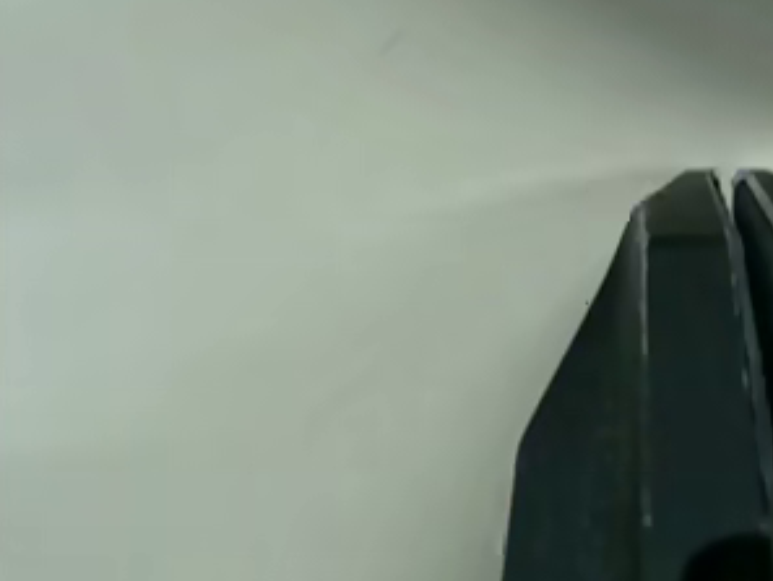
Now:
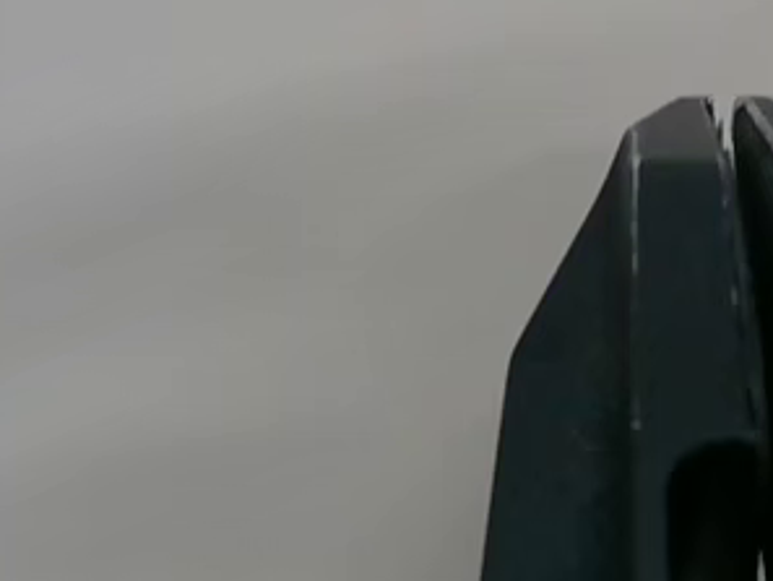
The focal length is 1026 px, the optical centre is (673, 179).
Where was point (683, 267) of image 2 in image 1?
on the gripper
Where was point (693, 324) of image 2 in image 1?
on the gripper
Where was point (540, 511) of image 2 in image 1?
on the gripper
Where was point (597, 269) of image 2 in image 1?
on the gripper
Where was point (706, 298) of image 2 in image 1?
on the gripper
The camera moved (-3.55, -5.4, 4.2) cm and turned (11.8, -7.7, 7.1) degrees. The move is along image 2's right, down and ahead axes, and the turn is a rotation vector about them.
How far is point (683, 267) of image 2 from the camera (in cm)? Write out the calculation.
Match in image 1: it moves with the camera, so can't triangulate
Depth ≈ 6.5 cm
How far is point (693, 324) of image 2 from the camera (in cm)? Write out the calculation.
Match in image 1: it moves with the camera, so can't triangulate
Depth ≈ 6.2 cm
